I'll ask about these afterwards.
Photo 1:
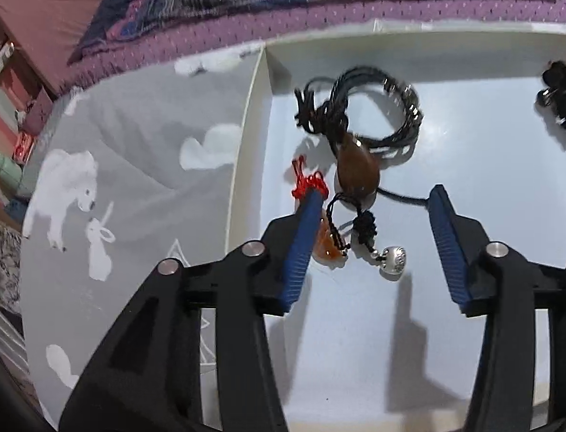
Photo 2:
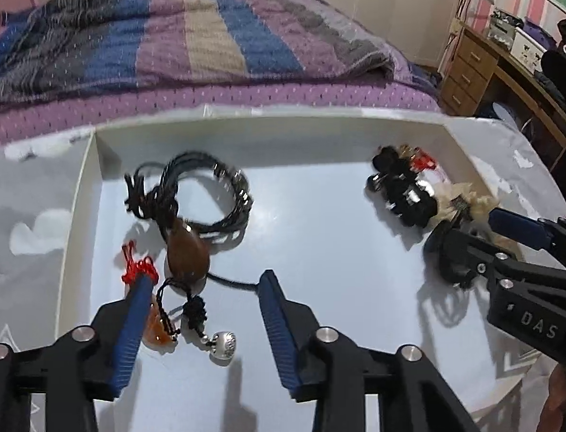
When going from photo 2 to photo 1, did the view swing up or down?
down
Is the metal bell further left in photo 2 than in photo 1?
yes
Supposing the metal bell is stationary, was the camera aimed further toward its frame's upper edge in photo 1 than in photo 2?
no
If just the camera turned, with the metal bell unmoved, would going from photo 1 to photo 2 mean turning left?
no
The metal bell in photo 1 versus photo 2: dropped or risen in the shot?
risen
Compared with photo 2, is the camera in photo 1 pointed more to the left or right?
left
